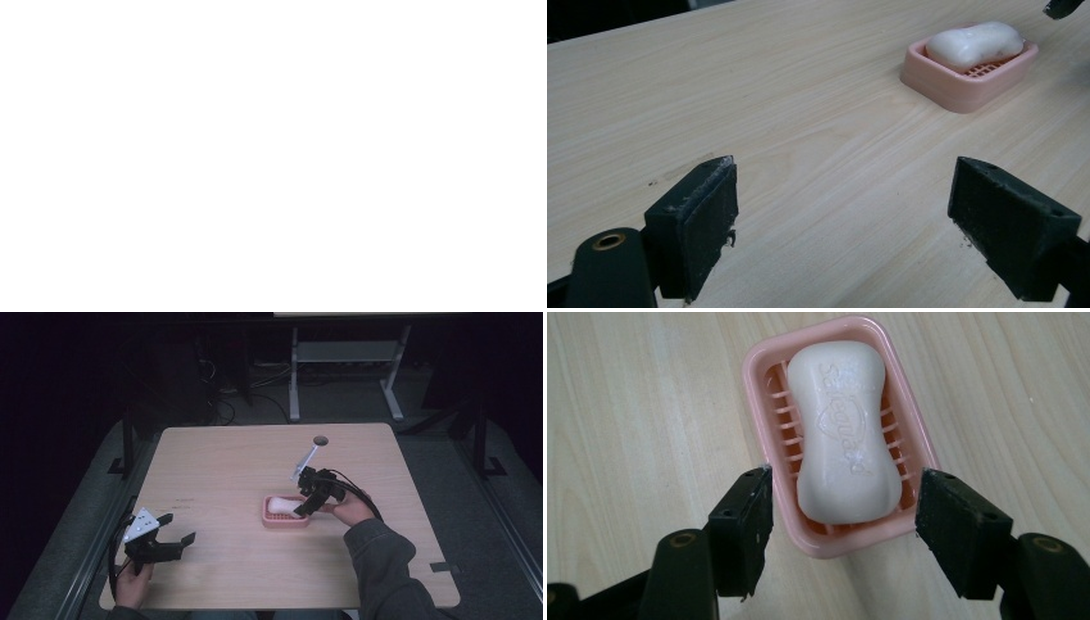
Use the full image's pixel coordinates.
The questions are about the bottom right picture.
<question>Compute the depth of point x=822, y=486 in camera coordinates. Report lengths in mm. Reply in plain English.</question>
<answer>The camera is separated from point x=822, y=486 by 127 millimeters.</answer>
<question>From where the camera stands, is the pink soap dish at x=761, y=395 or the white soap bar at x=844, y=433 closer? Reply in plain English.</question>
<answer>Looking at the pink soap dish at x=761, y=395 and the white soap bar at x=844, y=433, what sits nearer the lens is the white soap bar.</answer>
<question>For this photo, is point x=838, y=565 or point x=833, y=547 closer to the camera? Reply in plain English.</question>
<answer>Between point x=838, y=565 and point x=833, y=547, the lens is nearest to point x=833, y=547.</answer>
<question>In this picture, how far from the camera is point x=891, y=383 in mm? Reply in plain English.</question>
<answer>Along the camera's viewing axis, point x=891, y=383 is 153 millimeters out.</answer>
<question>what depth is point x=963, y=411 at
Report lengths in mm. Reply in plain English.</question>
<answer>In this image, the depth of point x=963, y=411 is roughly 180 millimeters.</answer>
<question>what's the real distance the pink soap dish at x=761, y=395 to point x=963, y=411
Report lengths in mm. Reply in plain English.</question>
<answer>The pink soap dish at x=761, y=395 and point x=963, y=411 sit about 129 millimeters from each other.</answer>
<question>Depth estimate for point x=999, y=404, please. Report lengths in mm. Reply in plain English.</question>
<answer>From where the picture was taken, point x=999, y=404 is about 181 millimeters away.</answer>
